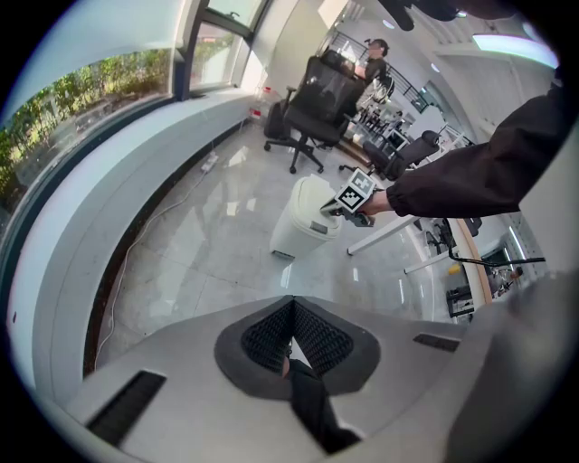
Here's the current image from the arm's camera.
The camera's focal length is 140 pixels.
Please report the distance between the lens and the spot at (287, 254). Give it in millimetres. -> Along the camera's viewing axis, the spot at (287, 254) is 707 millimeters out.
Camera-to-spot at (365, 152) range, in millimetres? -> The estimated depth of the spot at (365, 152) from the camera is 1291 millimeters.
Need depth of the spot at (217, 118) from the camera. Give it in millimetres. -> Along the camera's viewing axis, the spot at (217, 118) is 799 millimeters out.
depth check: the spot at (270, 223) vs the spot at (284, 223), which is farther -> Of the spot at (270, 223) and the spot at (284, 223), the one sitting further away is the spot at (270, 223).
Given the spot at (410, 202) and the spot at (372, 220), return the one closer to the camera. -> Between the spot at (372, 220) and the spot at (410, 202), the nearer to the camera turns out to be the spot at (410, 202).
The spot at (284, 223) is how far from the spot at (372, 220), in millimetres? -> The 3D distance between the spot at (372, 220) and the spot at (284, 223) comes to 313 millimeters.
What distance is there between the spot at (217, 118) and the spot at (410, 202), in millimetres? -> distance from the spot at (217, 118) to the spot at (410, 202) is roughly 1257 millimeters
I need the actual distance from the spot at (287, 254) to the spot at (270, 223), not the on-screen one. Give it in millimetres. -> The segment joining the spot at (287, 254) and the spot at (270, 223) has a length of 245 millimeters.
